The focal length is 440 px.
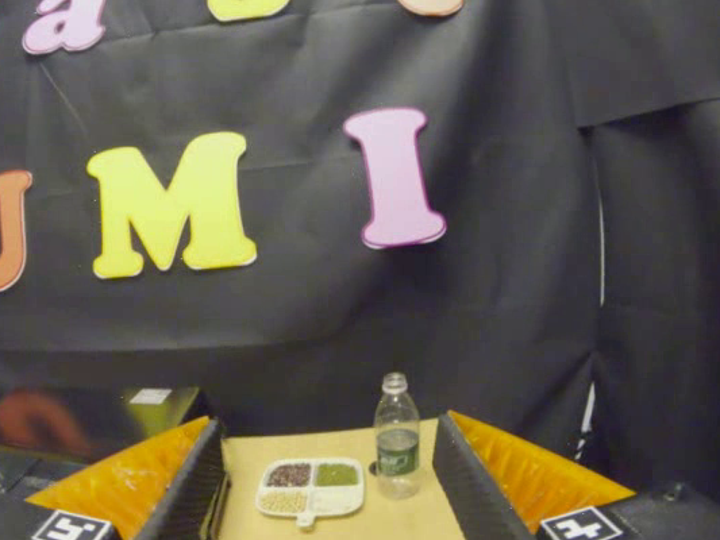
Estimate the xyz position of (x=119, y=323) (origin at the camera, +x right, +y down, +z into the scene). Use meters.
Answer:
(-0.491, 0.131, 0.793)

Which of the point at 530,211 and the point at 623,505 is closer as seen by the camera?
the point at 623,505

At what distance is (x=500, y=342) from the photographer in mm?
907

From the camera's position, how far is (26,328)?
74.9 cm

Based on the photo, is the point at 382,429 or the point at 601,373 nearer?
the point at 382,429

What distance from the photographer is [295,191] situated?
0.83 m

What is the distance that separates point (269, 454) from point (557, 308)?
27.11 inches

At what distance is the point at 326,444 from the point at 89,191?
73.7 centimetres

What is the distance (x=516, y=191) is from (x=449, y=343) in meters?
0.39

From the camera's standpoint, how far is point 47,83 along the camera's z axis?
0.70 meters

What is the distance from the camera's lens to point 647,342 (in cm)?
72.4

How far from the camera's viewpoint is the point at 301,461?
2.221 feet

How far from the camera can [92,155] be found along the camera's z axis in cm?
73.7

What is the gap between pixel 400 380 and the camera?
57.7cm

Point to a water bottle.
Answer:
[396,436]

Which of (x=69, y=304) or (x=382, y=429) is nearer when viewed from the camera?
(x=382, y=429)

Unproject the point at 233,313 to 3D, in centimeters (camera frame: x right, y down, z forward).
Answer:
(-25.0, 10.1, 83.4)

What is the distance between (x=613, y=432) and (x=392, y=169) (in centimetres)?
83.3
